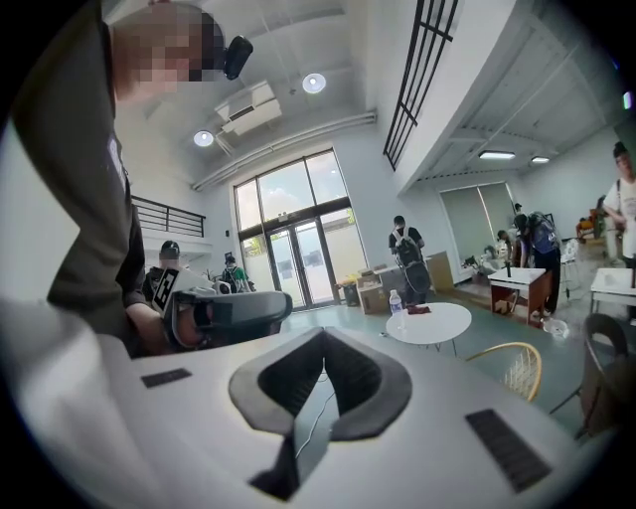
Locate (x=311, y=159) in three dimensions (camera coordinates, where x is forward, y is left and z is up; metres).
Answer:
(3.935, 0.307, 2.664)

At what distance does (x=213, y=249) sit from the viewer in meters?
3.951

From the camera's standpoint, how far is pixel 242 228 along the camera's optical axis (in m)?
4.122

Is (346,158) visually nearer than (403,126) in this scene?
No

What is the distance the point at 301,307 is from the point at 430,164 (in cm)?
450.7

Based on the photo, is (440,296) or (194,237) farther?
(194,237)

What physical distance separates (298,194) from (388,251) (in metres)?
2.726

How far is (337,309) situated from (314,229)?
6.709ft

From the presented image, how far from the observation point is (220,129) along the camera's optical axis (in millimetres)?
2912

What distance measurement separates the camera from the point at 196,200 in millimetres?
3902

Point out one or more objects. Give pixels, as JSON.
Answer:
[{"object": "gold chair", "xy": [511, 368]}]

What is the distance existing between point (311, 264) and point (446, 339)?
3389 mm

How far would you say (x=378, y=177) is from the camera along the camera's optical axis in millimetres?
3403

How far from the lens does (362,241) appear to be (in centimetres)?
341.8

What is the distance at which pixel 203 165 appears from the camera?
3970 millimetres

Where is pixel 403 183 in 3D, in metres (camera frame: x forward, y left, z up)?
(2.757, -1.704, 1.429)

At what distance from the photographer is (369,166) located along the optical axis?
11.309 feet
